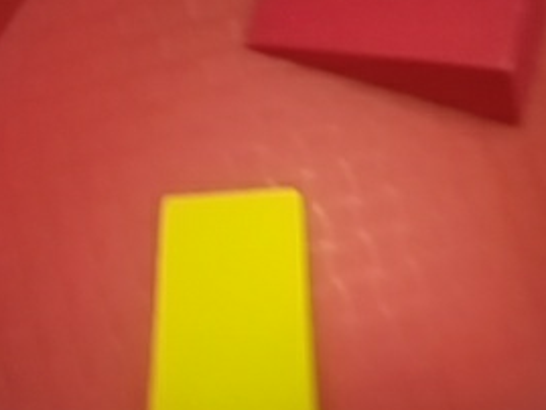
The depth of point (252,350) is 122 mm.
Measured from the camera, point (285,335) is 122 mm away.
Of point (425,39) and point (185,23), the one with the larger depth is point (185,23).
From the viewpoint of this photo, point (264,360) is 121 mm away.
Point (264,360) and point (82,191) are 55 mm apart.
